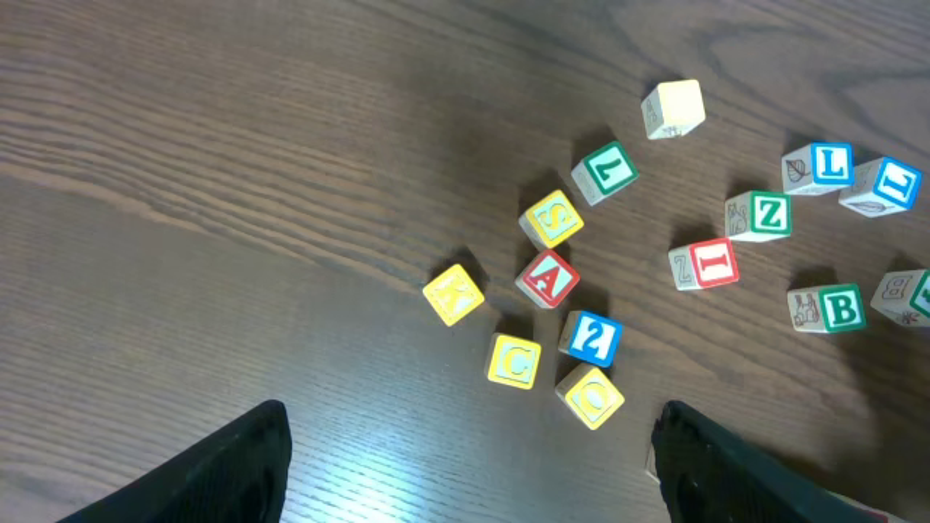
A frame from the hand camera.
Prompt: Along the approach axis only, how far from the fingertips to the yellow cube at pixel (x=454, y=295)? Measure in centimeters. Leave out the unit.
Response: 19.4

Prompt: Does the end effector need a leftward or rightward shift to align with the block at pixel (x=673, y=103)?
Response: right

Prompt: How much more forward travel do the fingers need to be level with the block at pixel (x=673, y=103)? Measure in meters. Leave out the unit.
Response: 0.271

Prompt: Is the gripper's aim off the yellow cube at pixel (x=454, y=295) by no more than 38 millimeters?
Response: No.

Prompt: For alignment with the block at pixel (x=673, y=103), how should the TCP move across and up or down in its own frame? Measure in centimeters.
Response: right: 14.3, up: 2.7

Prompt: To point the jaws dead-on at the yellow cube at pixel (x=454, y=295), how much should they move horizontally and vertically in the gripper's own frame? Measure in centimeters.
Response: left: 0.9, down: 8.2

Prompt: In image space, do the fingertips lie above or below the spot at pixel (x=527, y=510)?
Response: Above.

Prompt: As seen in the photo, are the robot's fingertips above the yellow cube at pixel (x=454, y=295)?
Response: No.

